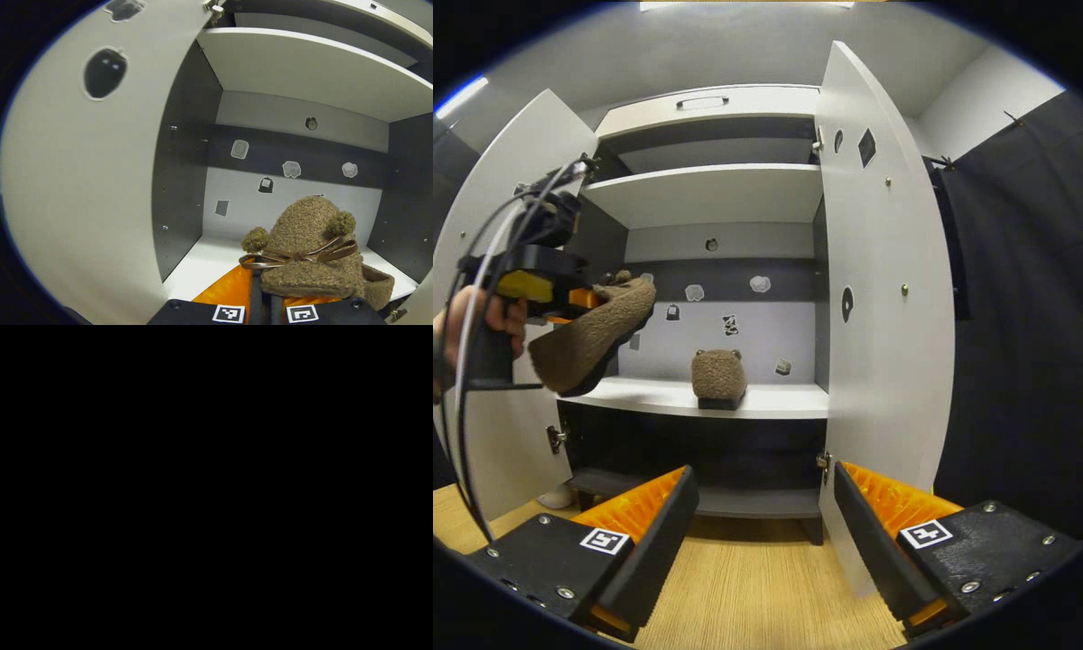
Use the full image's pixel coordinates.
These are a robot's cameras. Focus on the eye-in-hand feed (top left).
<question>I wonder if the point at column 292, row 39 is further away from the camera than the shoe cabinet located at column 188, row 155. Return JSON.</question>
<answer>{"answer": false}</answer>
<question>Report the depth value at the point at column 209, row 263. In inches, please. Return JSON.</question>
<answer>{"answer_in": 13.0}</answer>
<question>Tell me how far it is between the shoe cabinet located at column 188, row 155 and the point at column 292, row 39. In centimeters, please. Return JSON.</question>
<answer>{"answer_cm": 27.8}</answer>
